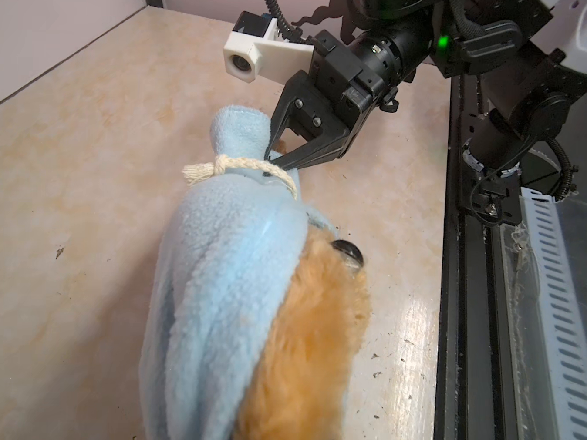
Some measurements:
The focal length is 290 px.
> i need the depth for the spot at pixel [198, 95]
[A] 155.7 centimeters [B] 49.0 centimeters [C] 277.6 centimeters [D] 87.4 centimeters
B
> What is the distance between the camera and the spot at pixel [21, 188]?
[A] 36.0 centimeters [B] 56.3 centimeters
A
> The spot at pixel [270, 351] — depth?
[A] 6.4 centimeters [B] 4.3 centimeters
A
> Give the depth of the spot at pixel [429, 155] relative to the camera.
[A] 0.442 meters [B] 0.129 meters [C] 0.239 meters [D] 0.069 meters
A
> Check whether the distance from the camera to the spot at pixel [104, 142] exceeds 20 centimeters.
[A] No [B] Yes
B
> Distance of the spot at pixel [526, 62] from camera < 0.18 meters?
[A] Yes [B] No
B
